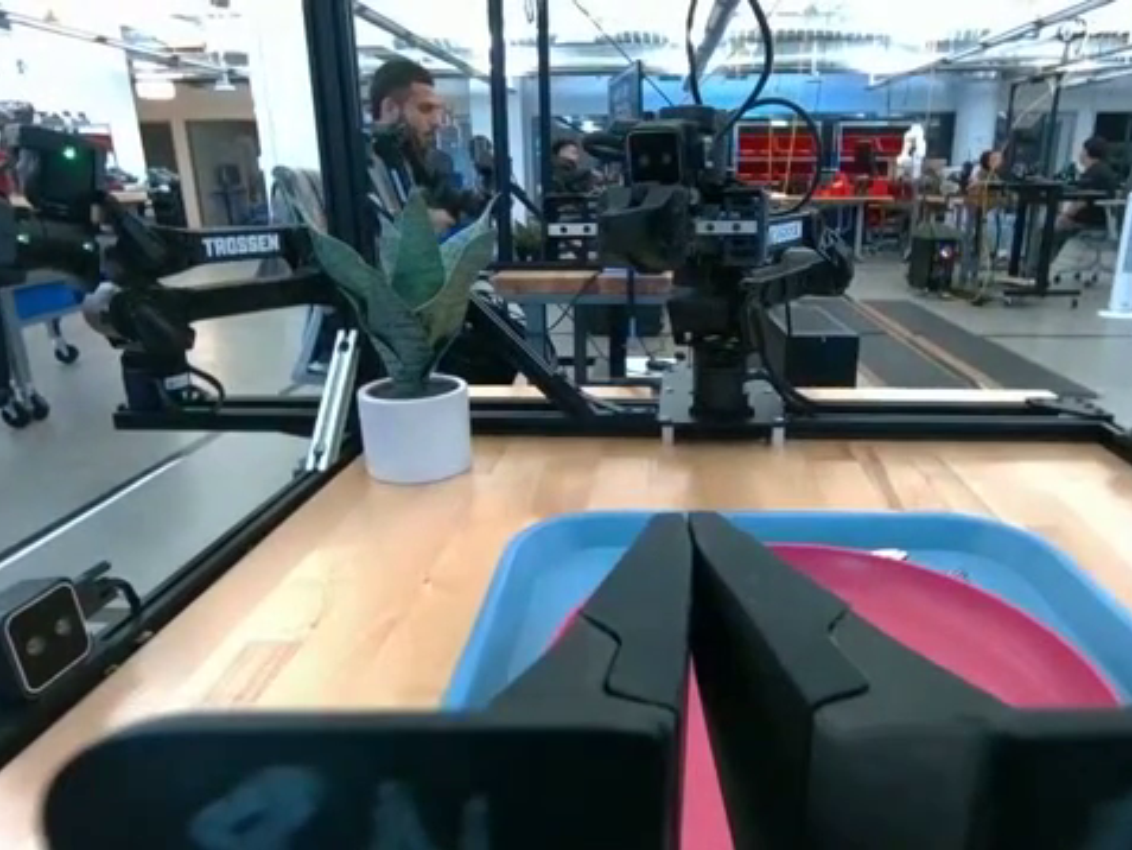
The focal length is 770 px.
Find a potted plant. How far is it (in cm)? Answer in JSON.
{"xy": [409, 295], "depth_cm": 66.1}
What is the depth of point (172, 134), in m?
4.897
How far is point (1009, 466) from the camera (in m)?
0.693
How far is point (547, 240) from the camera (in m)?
2.269
